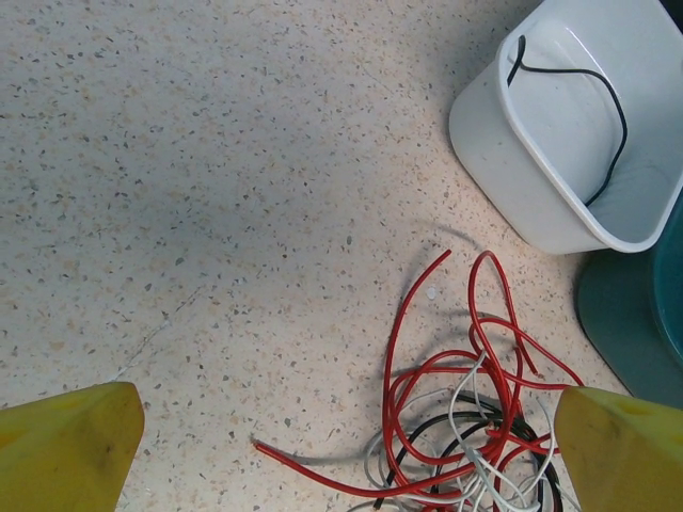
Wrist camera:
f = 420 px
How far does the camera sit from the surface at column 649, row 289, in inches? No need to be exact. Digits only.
10

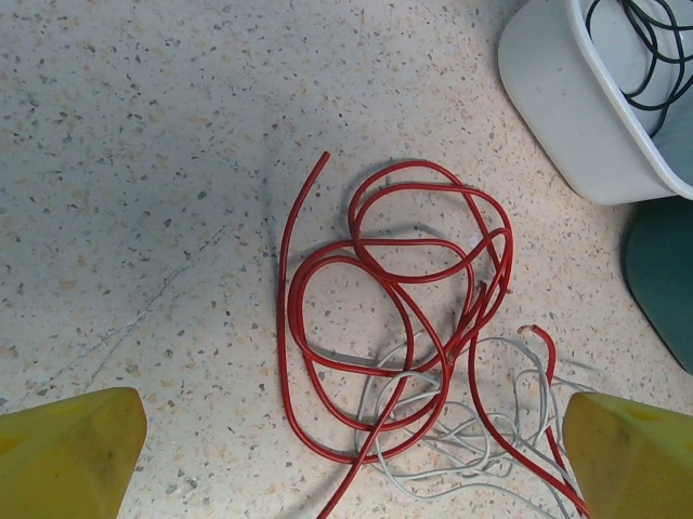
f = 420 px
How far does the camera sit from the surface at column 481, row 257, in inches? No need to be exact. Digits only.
10

